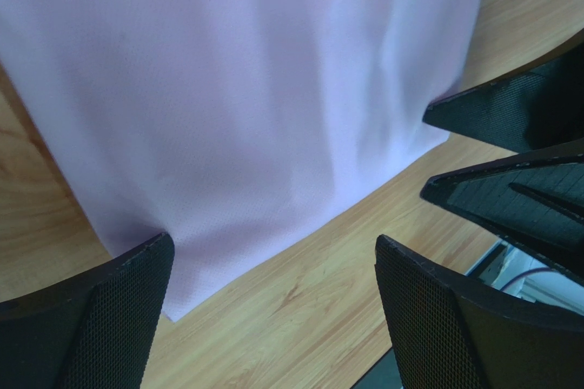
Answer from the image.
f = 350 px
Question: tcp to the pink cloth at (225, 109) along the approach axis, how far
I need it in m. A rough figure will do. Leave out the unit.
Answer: 0.04

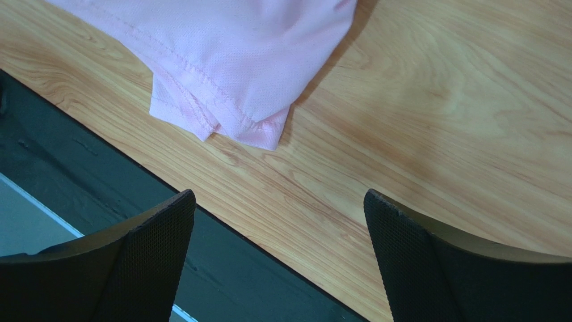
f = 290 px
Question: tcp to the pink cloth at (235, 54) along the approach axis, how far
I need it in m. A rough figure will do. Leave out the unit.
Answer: 0.09

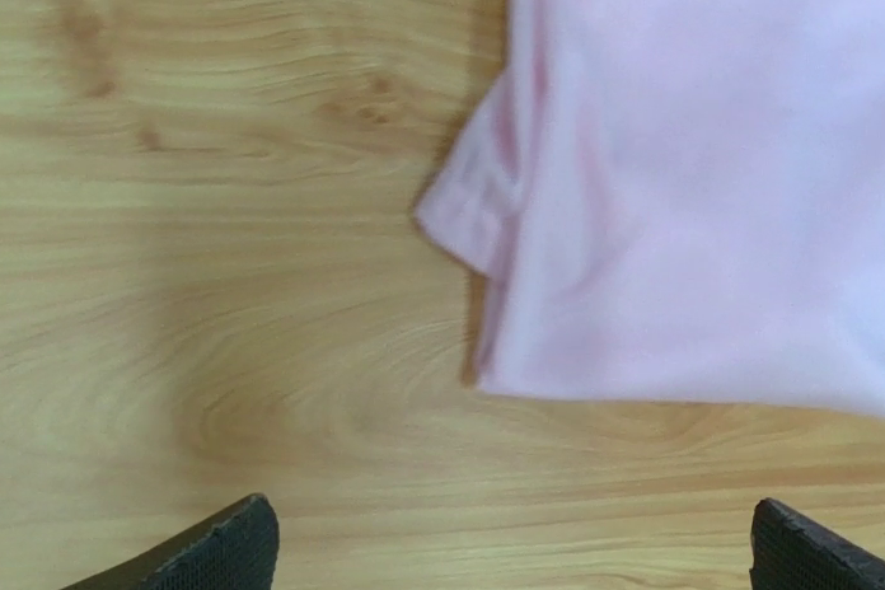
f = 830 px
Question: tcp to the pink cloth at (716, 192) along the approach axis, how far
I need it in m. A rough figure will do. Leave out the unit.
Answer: 0.18

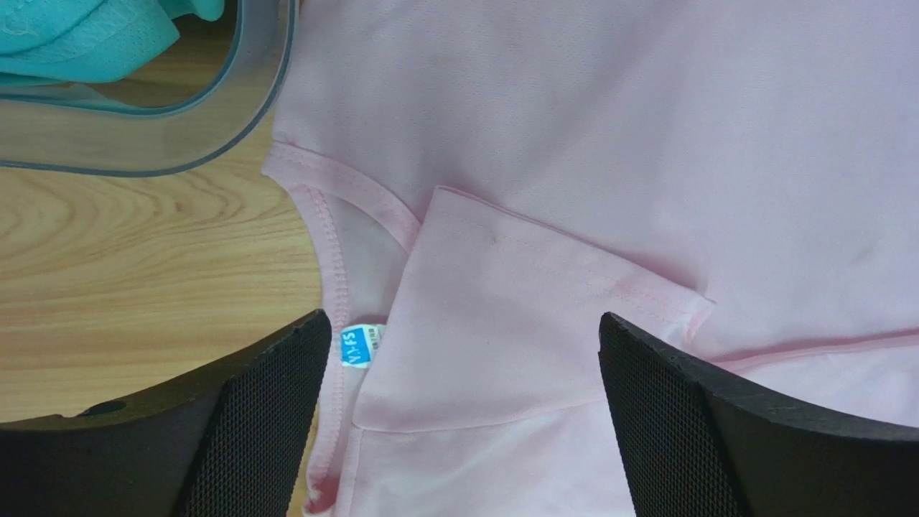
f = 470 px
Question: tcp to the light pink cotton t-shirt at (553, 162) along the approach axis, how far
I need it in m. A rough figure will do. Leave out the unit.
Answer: 0.09

